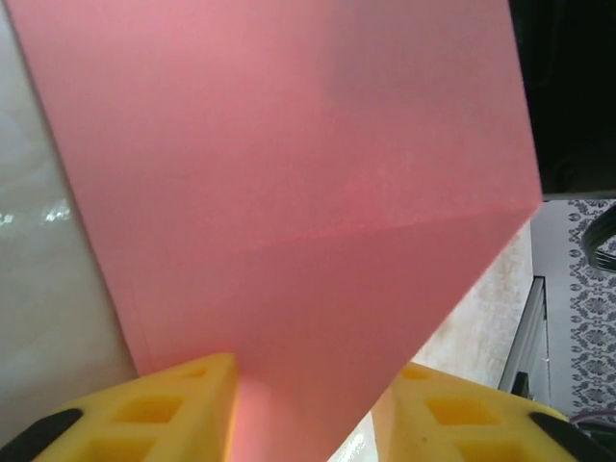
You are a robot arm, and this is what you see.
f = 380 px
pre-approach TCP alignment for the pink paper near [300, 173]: left by 0 cm, up by 5 cm
